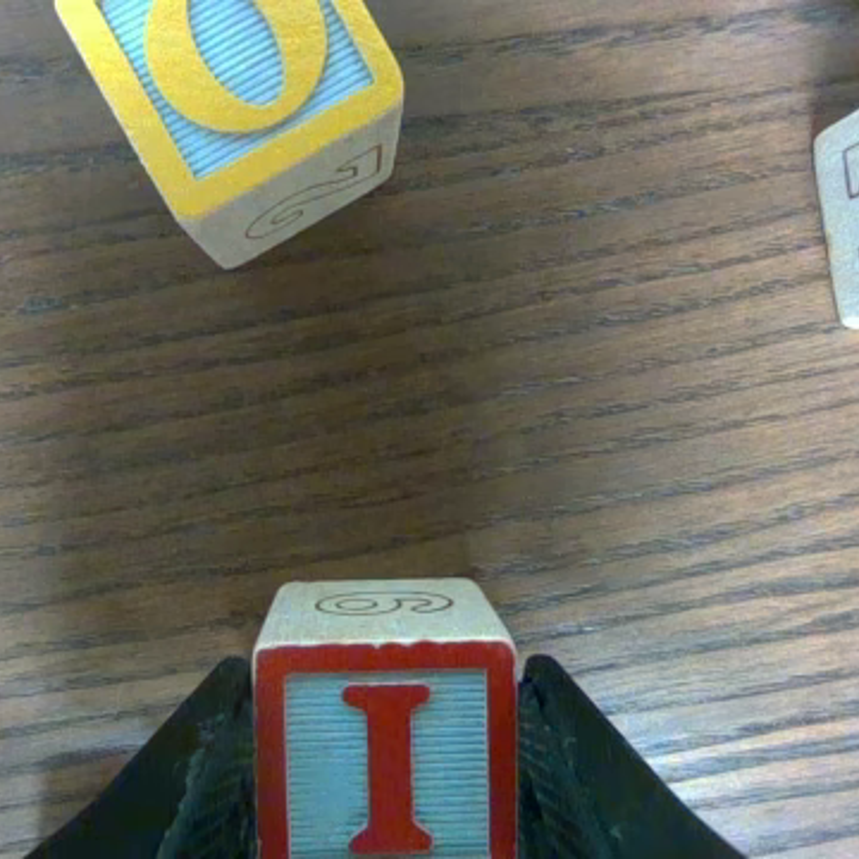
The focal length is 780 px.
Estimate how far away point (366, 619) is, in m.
0.09
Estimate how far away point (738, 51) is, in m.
0.11
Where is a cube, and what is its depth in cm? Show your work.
Location: (385, 654)
Edge pixels: (256, 719), (516, 719)
Size in the image = 516 - 256 = 260 px
True size ~ 2.8 cm
Distance from the camera = focal length * true size / size in the image = 780 * 2.8 / 260 = 8.4 cm
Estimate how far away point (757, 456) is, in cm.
11.6
